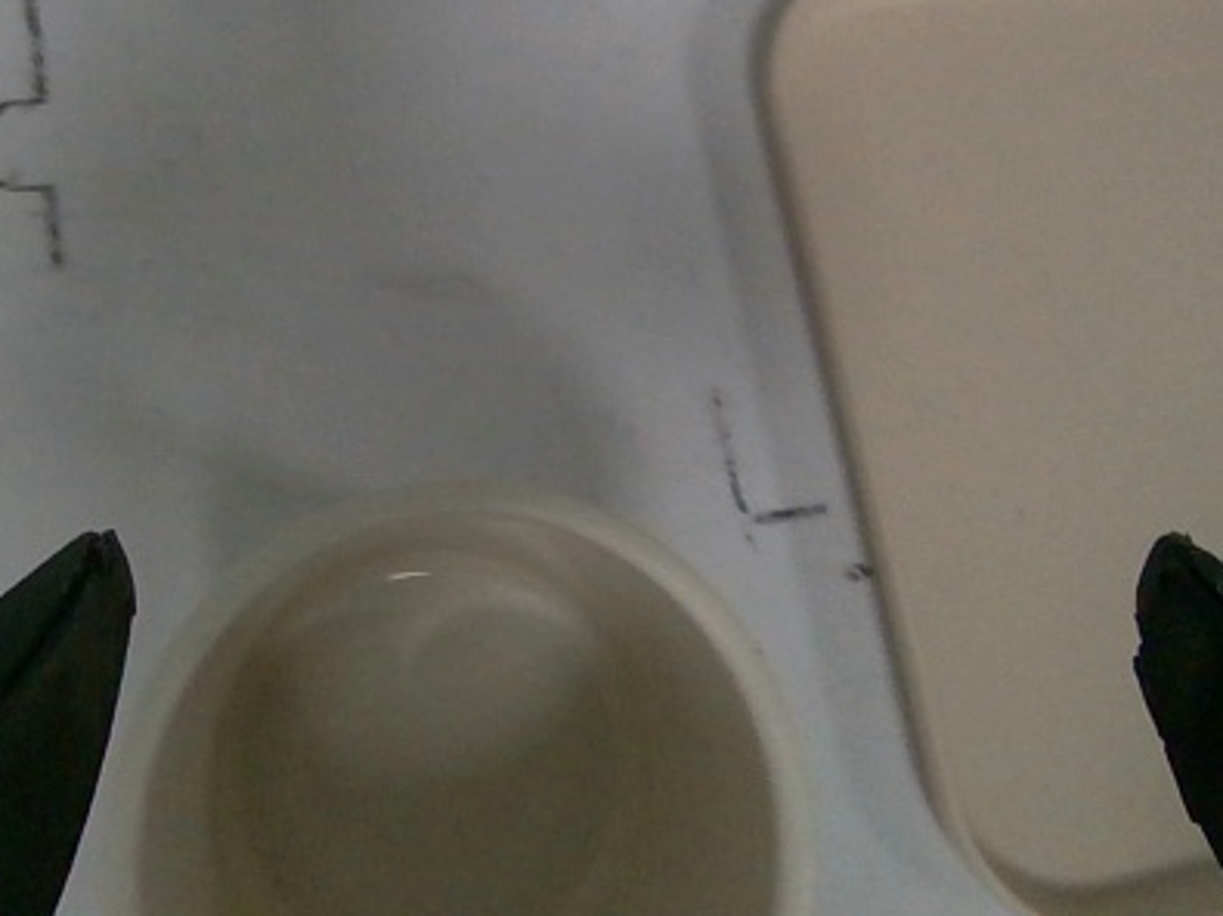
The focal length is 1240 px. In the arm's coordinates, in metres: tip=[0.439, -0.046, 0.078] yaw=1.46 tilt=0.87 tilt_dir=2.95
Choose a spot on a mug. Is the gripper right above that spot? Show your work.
Mug: at (472, 765)
Spot straight below the gripper: (444, 647)
Offset right in the picture ~ 0.007 m
Offset up in the picture ~ -0.022 m
Picture right, in the arm's axes = (cos(yaw), sin(yaw)) = (cos(1.46), sin(1.46)) = (0.111, 0.994)
Picture up, in the arm's axes = (-sin(yaw), cos(yaw)) = (-0.994, 0.111)
Move = offset right * picture right + offset up * picture up = 0.007 * (0.111, 0.994) + (-0.022) * (-0.994, 0.111) = (0.023, 0.005) m
Target = tip + move = (0.439, -0.046) + (0.023, 0.005) = (0.462, -0.041) m
Distance to move = sqrt(0.023**2 + 0.005**2) = 0.024 m
Lined up (within 0.02 m)? 0.024 >= 0.02, so no
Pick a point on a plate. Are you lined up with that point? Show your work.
Plate: at (1181, 394)
Spot straight below the gripper: (444, 647)
Offset right in the picture ~ 0.166 m
Offset up in the picture ~ 0.059 m
Picture right, in the arm's axes = (cos(yaw), sin(yaw)) = (cos(1.46), sin(1.46)) = (0.111, 0.994)
Picture up, in the arm's axes = (-sin(yaw), cos(yaw)) = (-0.994, 0.111)
Move = offset right * picture right + offset up * picture up = 0.166 * (0.111, 0.994) + 0.059 * (-0.994, 0.111) = (-0.040, 0.172) m
Target = tip + move = (0.439, -0.046) + (-0.040, 0.172) = (0.399, 0.126) m
Distance to move = sqrt((-0.040)**2 + 0.172**2) = 0.177 m
Lined up (within 0.02 m)? 0.177 >= 0.02, so no
